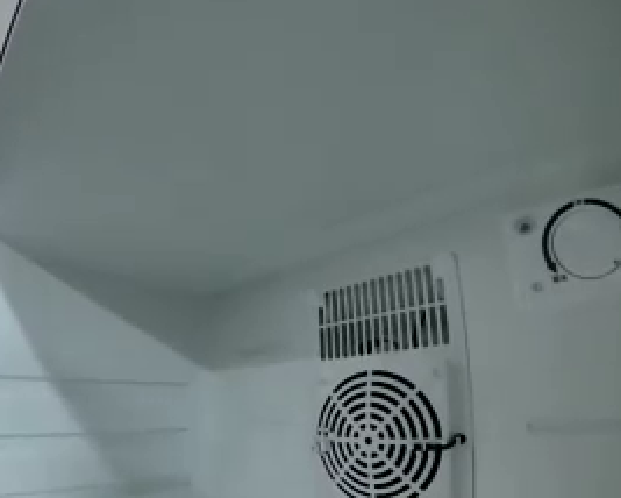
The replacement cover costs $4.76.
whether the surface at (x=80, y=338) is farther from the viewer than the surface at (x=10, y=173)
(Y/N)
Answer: Y
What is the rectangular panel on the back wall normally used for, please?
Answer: Letting air pass through
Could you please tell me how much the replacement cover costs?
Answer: $4.76
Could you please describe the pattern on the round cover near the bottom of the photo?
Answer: It has dark concentric ring-shaped slots crossed by light spokes.
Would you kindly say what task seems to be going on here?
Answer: No clear task can be seen, as the view only shows the inside of a pale, empty-looking compartment.
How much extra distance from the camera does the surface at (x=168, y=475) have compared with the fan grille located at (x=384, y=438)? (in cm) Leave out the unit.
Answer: 5.4
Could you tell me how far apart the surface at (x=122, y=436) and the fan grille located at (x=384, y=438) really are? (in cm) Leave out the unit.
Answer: 19.9
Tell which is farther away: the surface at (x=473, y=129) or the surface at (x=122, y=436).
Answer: surface at (x=122, y=436)
